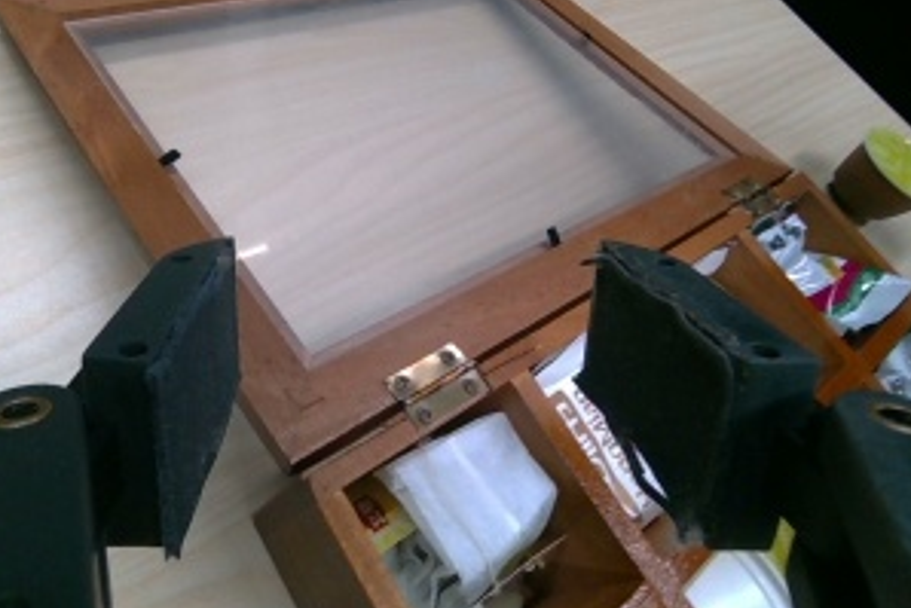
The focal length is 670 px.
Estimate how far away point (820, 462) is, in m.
0.066
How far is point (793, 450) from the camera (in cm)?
6.9
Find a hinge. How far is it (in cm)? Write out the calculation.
Location: (438, 383)
Edge pixels: (421, 360), (451, 410)
Apparent size = sqrt((451 - 421)**2 + (410 - 360)**2) = 58 px
Real size ~ 1.4 cm
Depth = focal length * real size / apparent size = 670 * 1.4 / 58 = 16.2 cm
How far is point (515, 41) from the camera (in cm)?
35.1
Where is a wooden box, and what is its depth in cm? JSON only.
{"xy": [377, 111], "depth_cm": 28.4}
